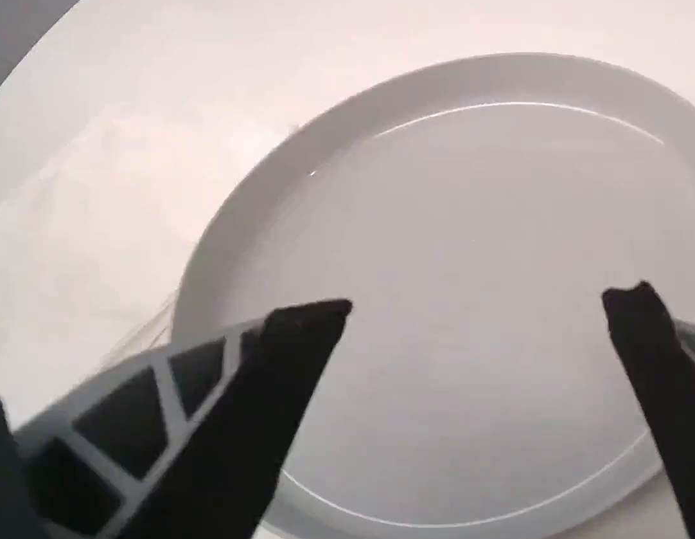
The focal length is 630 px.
> Can you tell if the spot at <446, 249> is closer to the camera than the spot at <148, 500>? Format: JSON
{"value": false}
> how far away is the spot at <510, 338> from the camera in this shot
Answer in centimetres. Format: JSON
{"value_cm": 18.3}
> I wonder if the spot at <462, 315> is further away from the camera than the spot at <269, 445>. Format: JSON
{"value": true}
> the depth at the spot at <430, 521> in centimetres? Format: JSON
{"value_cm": 16.4}
> Please determine how far apart the spot at <148, 500> and the spot at <446, 249> are. Answer in centimetres. Format: JSON
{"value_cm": 15.2}
> is the camera less than 40 centimeters away from the spot at <367, 428>
Format: JSON
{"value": true}
> Say how far the spot at <462, 315> is from the spot at <367, 428>. Answer in centimetres. Format: JSON
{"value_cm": 4.3}
